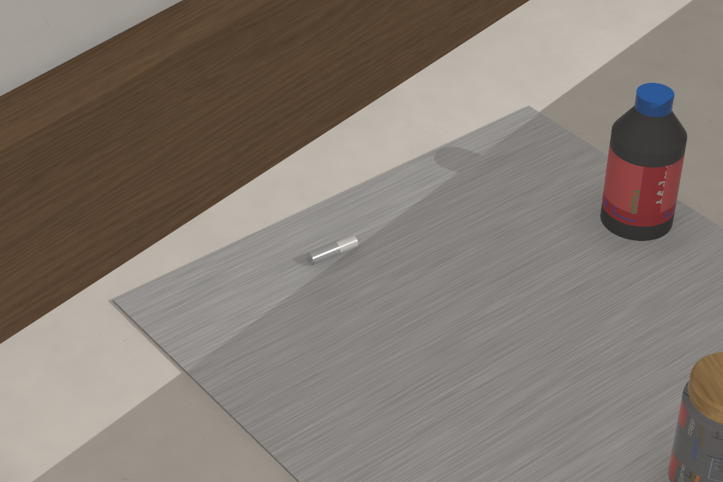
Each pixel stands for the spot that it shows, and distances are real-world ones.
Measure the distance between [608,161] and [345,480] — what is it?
0.373m

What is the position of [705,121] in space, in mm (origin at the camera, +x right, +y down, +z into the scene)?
(317, -110, 1431)

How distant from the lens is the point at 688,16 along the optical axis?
1.580 metres

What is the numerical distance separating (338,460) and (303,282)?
0.196 m

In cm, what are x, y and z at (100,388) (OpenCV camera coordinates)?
(-19.3, 10.9, 114.5)

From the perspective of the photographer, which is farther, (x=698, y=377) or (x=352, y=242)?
(x=352, y=242)

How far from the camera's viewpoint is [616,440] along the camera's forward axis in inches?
43.50

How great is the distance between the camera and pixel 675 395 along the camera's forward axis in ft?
3.748

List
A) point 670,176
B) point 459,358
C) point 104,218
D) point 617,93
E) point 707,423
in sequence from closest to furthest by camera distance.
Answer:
point 707,423 → point 459,358 → point 670,176 → point 617,93 → point 104,218

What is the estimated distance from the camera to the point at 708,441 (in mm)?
1011

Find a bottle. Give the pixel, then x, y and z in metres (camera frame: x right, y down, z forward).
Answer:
(644,166), at (0.226, -0.059, 1.240)

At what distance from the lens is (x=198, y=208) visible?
8.325ft

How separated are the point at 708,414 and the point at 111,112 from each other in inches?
75.11

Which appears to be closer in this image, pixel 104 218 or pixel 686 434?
pixel 686 434

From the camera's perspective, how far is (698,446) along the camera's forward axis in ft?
3.344

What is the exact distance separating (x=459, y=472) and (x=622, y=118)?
34.4cm

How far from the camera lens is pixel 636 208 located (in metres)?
1.266

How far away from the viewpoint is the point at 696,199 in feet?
4.385
